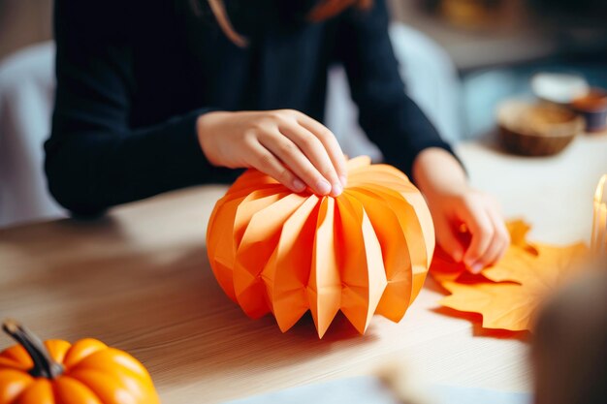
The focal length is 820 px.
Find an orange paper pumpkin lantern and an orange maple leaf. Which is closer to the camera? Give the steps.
Orange paper pumpkin lantern: at (323, 246), depth ≈ 70.6 cm
Orange maple leaf: at (516, 286), depth ≈ 79.6 cm
Comparison: 70.6 < 79.6
Answer: orange paper pumpkin lantern
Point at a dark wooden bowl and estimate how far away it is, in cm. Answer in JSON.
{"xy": [536, 127], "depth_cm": 113.7}
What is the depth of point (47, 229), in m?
0.931
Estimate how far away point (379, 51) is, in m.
1.123
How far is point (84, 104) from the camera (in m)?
0.938
